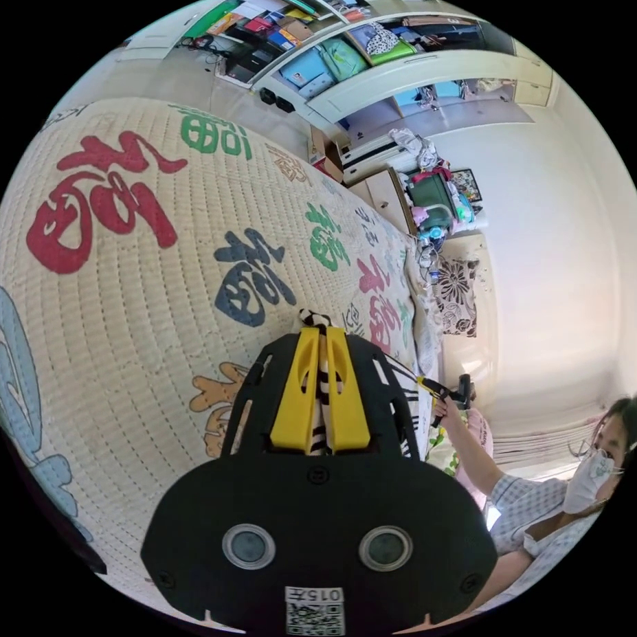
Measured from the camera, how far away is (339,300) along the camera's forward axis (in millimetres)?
260

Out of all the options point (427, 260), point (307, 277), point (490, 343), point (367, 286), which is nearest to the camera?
point (307, 277)

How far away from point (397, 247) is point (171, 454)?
2.793 feet

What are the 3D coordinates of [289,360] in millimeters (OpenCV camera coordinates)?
(-15, 21, 95)

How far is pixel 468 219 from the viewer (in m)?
1.184

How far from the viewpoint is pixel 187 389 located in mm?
100

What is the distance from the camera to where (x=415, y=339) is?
2.313 ft

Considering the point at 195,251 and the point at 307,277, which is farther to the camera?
the point at 307,277

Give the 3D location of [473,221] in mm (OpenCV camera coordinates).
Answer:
(1325, -848, 1213)

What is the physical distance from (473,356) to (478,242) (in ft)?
3.695

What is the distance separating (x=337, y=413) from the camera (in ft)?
0.228

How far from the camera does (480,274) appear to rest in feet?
4.499

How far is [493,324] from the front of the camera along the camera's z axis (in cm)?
141.5

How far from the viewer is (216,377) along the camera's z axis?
0.383 feet

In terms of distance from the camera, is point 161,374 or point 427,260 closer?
point 161,374

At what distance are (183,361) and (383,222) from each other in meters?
0.719

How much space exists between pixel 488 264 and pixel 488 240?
24.0 cm

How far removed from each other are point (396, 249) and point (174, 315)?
2.496 feet

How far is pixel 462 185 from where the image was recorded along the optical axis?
1.235 metres

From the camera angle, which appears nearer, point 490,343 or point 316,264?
point 316,264

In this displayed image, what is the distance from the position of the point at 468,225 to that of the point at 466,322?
0.876 m

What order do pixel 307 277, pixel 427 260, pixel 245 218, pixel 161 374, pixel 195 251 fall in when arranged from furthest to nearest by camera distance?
pixel 427 260 → pixel 307 277 → pixel 245 218 → pixel 195 251 → pixel 161 374

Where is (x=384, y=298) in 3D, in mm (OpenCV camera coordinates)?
(161, -49, 454)
